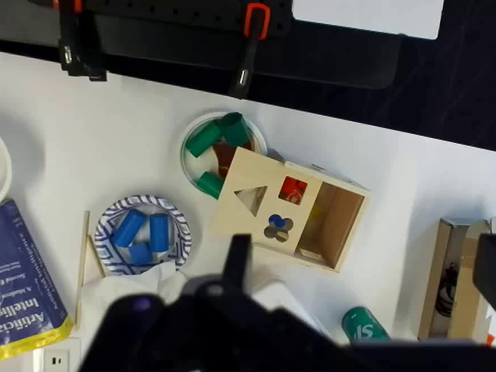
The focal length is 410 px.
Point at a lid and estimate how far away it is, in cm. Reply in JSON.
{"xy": [271, 206], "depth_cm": 64.5}
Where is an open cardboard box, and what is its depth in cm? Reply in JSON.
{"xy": [431, 281], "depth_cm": 83.0}
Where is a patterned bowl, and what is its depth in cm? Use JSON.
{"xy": [183, 224], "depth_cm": 68.4}
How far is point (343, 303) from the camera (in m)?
0.81
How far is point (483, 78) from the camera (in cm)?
168.8
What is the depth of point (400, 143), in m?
0.75
